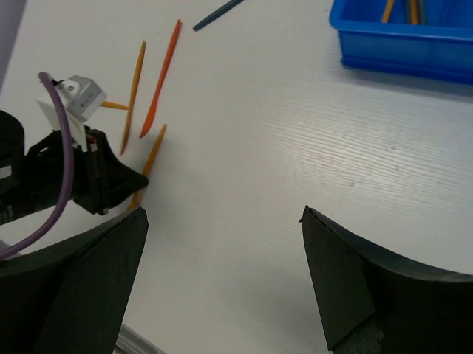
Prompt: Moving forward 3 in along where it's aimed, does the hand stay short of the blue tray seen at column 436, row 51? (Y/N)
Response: Y

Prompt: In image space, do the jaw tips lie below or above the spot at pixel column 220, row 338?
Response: above

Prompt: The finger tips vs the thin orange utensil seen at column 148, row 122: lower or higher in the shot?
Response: lower

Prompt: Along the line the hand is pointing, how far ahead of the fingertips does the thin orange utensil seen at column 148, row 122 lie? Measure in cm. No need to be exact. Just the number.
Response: 27

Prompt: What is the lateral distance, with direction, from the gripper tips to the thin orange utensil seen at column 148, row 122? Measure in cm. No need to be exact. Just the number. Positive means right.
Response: -13

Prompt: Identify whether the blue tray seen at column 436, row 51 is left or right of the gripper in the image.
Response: right

